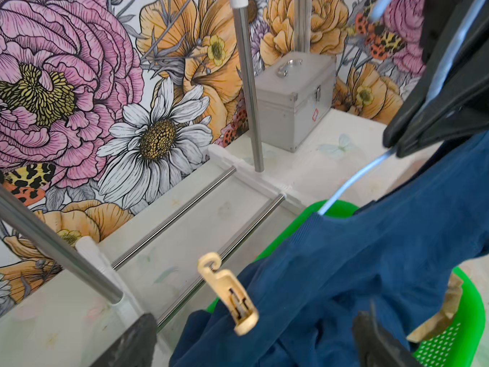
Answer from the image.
Straight-line range from the fingertips to the peach plastic spring clothespin at pixel (x=247, y=315): 67 mm.
Straight-line range from the fingertips to the green perforated plastic basket at pixel (x=447, y=353): 324 mm.
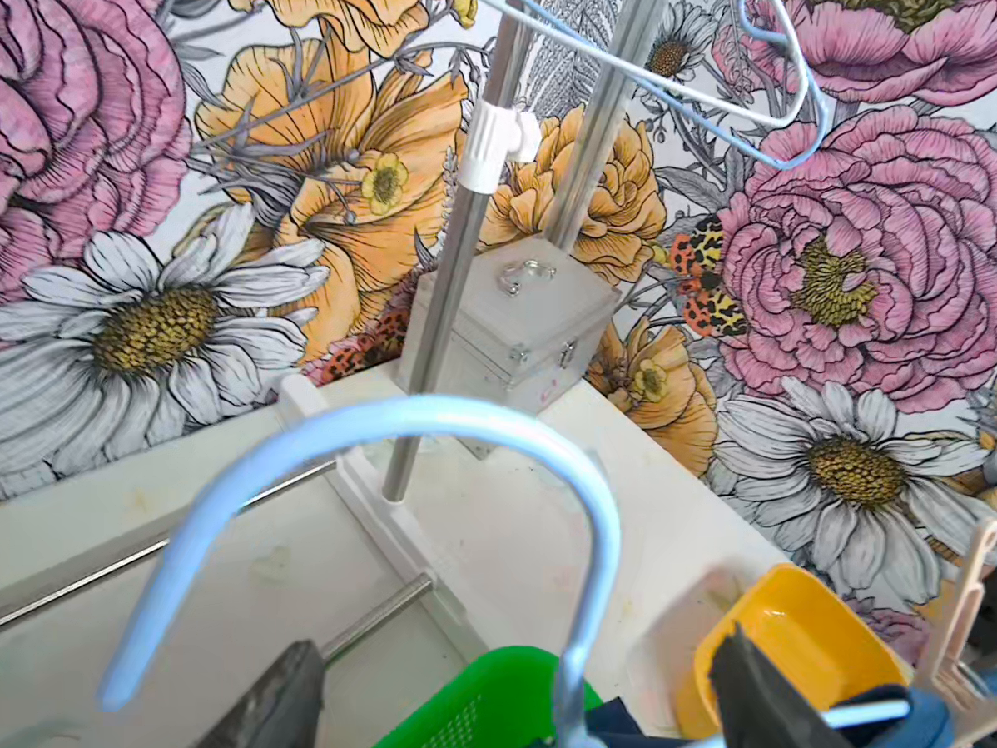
Straight-line range from the fingertips to the green perforated plastic basket at pixel (x=489, y=714): 397 mm.
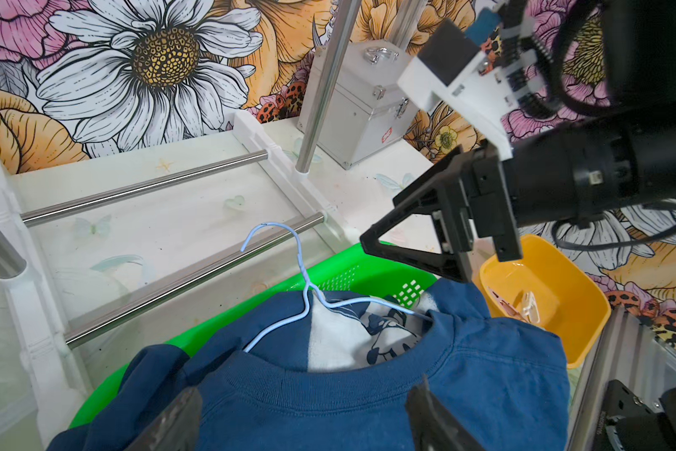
Straight-line range from the fingertips to the navy cloth at pixel (x=304, y=437): 116 mm.
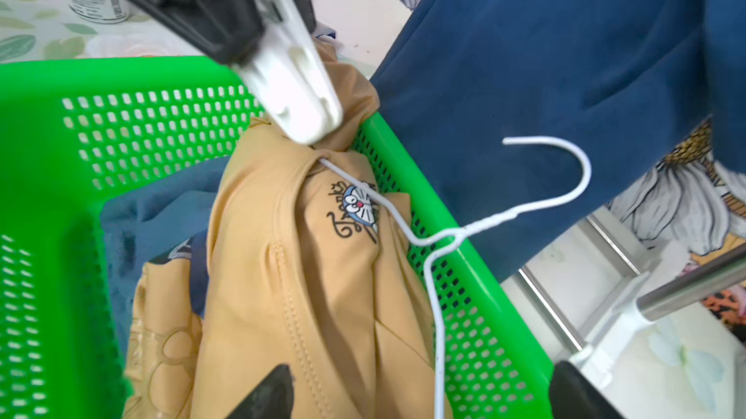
Straight-line range from the fingertips to the basket at pixel (x=79, y=129): 266 mm.
